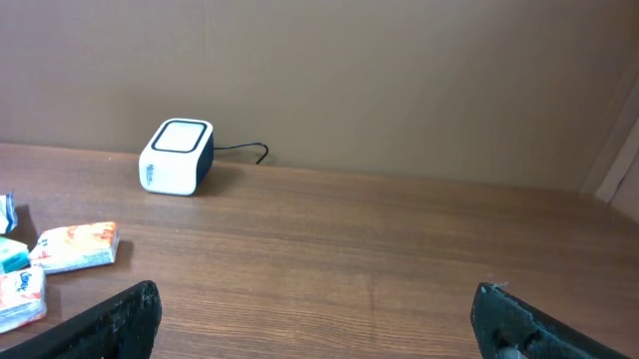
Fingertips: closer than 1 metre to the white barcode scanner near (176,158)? Yes.
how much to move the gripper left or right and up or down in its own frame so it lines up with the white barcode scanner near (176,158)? 8.4 inches to the left, 4.1 inches down.
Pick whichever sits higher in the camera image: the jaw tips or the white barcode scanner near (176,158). The white barcode scanner near (176,158).
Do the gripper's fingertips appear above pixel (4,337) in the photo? Yes.
